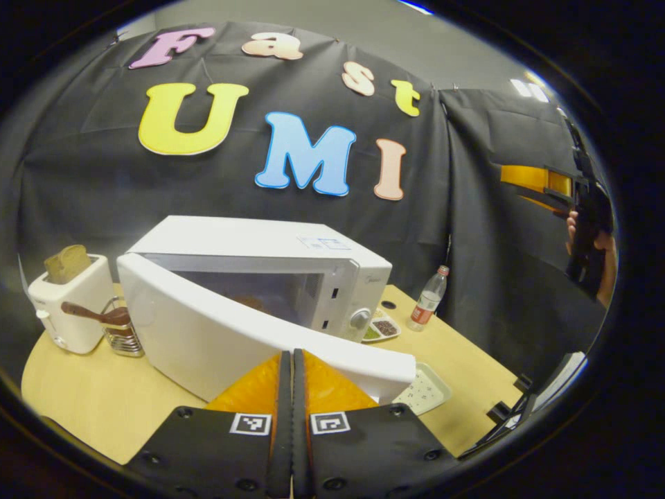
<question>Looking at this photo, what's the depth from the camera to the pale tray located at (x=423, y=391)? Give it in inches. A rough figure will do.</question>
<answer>around 15 in</answer>
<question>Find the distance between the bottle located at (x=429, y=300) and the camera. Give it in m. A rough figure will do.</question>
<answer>around 0.61 m</answer>
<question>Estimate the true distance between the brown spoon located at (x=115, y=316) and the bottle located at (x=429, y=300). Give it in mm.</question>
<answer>around 778 mm</answer>
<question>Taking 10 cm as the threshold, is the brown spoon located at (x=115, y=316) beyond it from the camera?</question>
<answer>yep</answer>
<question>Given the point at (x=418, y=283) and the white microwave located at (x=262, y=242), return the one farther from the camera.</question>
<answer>the point at (x=418, y=283)</answer>
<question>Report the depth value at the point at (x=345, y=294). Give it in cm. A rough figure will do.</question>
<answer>around 39 cm</answer>
